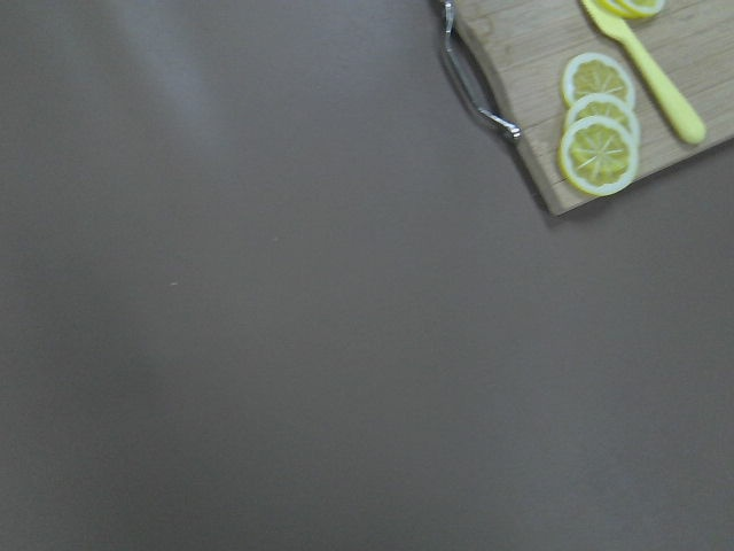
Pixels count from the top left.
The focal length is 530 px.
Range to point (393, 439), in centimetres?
I'd say 34.9 cm.
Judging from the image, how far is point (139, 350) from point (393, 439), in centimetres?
About 17.1 cm apart.
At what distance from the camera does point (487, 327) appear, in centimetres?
Close to 37.1 cm.
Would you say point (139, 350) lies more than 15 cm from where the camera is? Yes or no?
yes
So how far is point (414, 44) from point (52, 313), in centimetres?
I'd say 31.0 cm.
